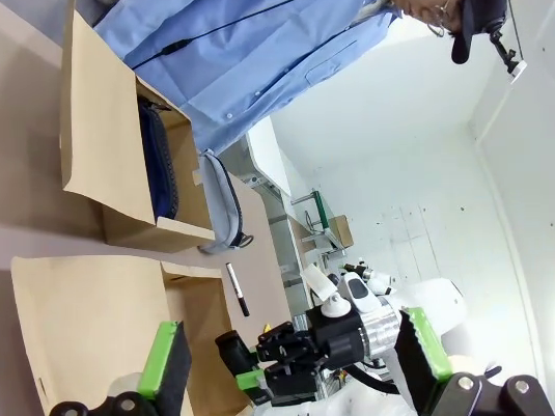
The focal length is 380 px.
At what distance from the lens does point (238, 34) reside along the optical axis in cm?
66.4

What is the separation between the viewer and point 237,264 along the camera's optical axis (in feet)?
3.012

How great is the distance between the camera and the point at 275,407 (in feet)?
3.416

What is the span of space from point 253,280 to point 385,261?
2782mm

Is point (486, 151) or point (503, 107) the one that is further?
point (486, 151)

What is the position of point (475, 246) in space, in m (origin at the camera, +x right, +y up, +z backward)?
(1.927, -0.355, -3.300)

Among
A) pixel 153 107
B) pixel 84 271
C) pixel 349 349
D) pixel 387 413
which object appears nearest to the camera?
pixel 84 271

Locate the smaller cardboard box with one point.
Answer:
(135, 228)

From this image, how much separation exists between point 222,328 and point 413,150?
3546 millimetres

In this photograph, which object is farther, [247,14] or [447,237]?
[447,237]

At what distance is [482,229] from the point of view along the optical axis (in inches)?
130.35

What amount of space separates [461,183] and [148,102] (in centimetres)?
355.4

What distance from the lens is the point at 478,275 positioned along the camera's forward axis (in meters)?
3.219

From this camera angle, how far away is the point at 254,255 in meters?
1.063

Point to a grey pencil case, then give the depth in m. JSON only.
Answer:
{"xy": [222, 199], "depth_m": 0.803}

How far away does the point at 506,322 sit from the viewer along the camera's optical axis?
3015 millimetres

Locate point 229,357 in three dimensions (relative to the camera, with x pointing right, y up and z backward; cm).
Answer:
(-6.2, -19.4, -46.2)

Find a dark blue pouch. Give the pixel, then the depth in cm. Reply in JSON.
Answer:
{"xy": [155, 164], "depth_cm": 55.4}

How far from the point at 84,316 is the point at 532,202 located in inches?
129.23

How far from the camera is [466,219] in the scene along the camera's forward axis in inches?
133.32
